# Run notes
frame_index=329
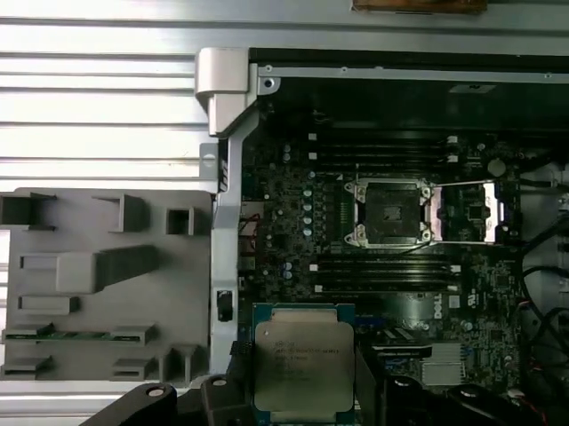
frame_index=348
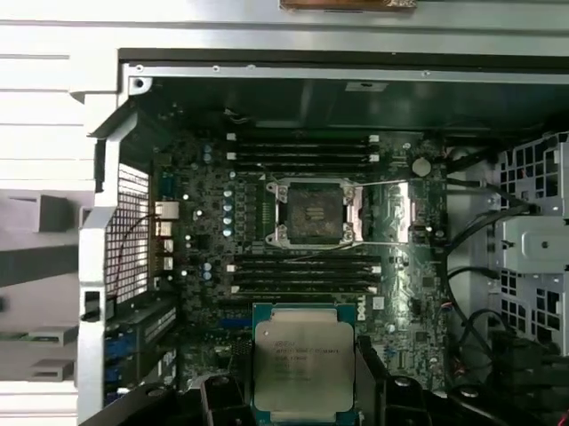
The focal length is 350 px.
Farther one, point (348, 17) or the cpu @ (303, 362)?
Point (348, 17).
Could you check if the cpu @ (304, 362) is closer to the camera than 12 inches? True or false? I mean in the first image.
True.
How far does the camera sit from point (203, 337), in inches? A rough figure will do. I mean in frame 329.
Approximately 15 inches.
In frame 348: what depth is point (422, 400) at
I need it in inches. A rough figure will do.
Approximately 4 inches.
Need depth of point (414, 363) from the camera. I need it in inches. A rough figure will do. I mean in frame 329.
Approximately 15 inches.
